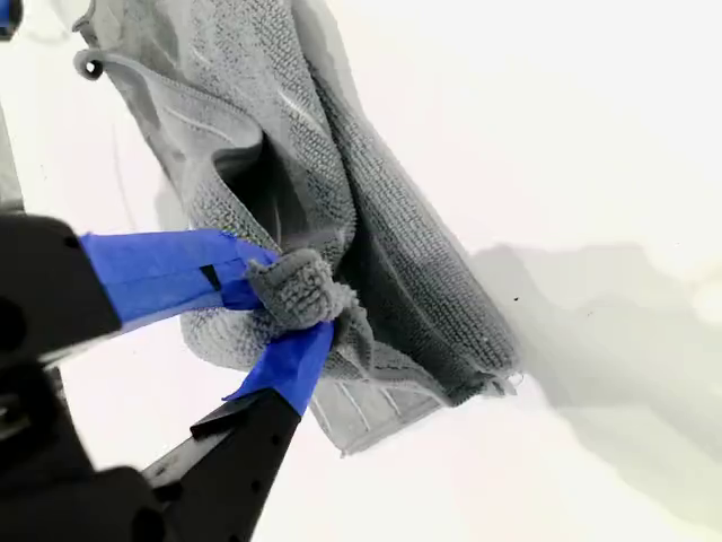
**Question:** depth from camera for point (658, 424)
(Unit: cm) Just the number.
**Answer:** 16.2

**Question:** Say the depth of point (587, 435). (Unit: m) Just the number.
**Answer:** 0.178

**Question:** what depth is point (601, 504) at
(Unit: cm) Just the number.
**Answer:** 18.1

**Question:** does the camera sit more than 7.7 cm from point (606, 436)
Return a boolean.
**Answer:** true

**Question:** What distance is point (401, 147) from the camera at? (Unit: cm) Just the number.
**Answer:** 18.2

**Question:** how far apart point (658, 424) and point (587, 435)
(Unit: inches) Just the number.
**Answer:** 0.9

